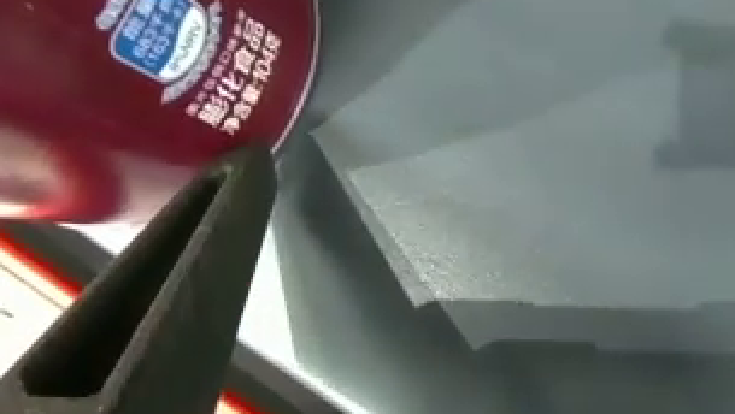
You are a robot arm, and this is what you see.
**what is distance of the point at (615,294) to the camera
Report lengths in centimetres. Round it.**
approx. 13 cm

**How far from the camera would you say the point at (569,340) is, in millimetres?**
approx. 134 mm

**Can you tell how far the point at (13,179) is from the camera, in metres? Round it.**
approx. 0.11 m

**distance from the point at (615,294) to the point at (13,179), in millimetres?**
approx. 91 mm

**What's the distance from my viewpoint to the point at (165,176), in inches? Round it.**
approx. 5 in

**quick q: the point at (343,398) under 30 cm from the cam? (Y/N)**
Y

